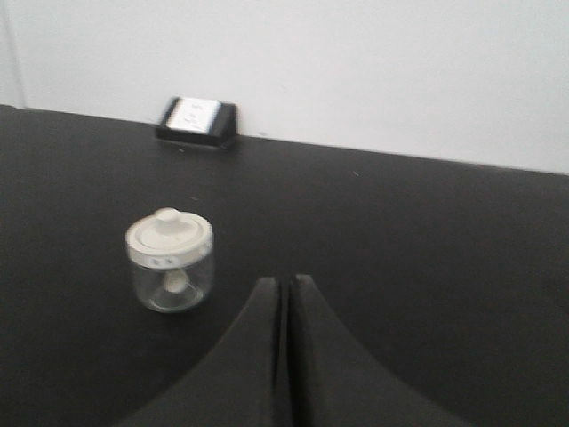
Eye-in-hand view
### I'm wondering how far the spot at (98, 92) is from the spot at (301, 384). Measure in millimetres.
Around 1087 millimeters.

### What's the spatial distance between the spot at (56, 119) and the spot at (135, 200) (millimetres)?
Around 494 millimeters.

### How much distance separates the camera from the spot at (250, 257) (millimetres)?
Around 546 millimeters.

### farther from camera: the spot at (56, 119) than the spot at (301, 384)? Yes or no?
Yes.

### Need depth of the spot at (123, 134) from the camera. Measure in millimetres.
Around 941 millimeters.

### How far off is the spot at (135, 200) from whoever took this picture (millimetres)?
Around 676 millimeters.

